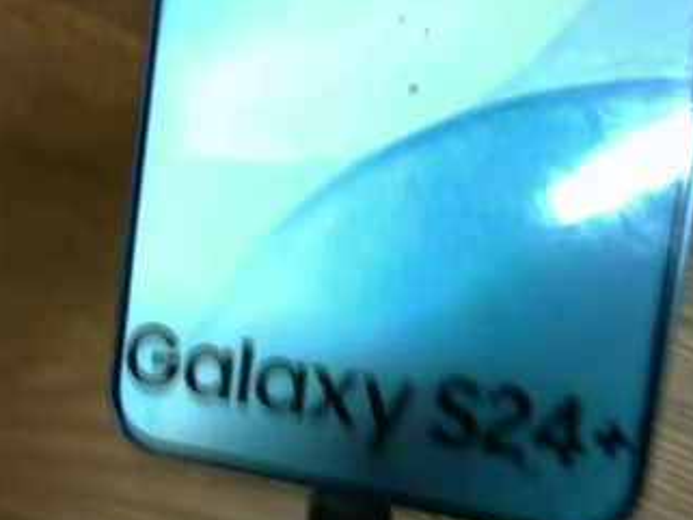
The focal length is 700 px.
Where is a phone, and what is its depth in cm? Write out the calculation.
Pixel: (424, 117)
Edges: (131, 193), (687, 252)
Apparent size = √((687 - 131)² + (252 - 193)²) = 559 px
Physical size ≈ 7.3 cm
Distance = focal length × physical size / apparent size = 700 × 7.3 / 559 = 9.1 cm
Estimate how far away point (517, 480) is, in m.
0.087
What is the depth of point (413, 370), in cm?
8.9
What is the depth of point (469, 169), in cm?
8.7
